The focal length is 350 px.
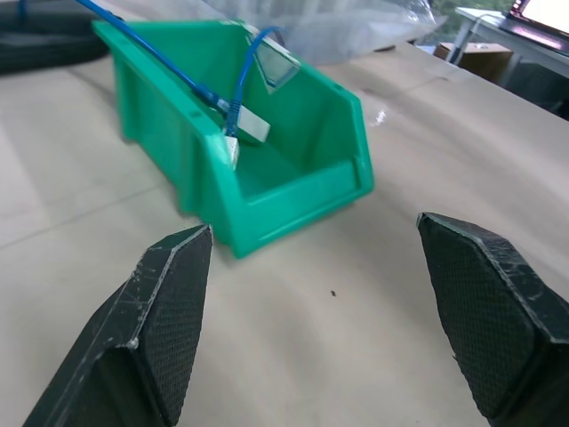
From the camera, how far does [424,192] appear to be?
29.0cm

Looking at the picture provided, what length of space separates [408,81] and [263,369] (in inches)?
18.31

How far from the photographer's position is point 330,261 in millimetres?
208

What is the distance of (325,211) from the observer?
21.9cm

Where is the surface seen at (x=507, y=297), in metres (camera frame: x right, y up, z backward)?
(0.041, -0.015, -0.064)

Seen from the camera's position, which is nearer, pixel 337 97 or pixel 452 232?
pixel 452 232

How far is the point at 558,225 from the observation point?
11.90 inches

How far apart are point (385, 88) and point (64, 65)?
35.9 cm

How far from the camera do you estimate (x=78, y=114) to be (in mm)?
254

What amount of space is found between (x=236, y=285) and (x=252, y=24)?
0.26m

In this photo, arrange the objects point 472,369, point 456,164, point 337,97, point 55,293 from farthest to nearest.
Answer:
point 456,164, point 337,97, point 55,293, point 472,369

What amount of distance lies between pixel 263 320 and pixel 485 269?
0.389 feet

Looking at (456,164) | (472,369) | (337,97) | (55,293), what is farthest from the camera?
(456,164)

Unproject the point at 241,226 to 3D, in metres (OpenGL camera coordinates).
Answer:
(-0.023, -0.006, -0.186)

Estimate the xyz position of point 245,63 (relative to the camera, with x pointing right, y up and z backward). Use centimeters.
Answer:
(-2.8, 11.2, -25.8)

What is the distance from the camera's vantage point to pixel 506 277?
66mm

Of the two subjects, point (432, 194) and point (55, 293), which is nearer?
point (55, 293)

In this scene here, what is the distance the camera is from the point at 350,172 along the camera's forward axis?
0.764ft

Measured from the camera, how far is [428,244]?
0.313ft

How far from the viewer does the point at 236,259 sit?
193mm

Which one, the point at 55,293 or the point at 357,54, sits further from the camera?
the point at 357,54

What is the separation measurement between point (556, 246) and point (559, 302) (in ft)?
0.90

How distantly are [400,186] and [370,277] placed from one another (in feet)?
0.36
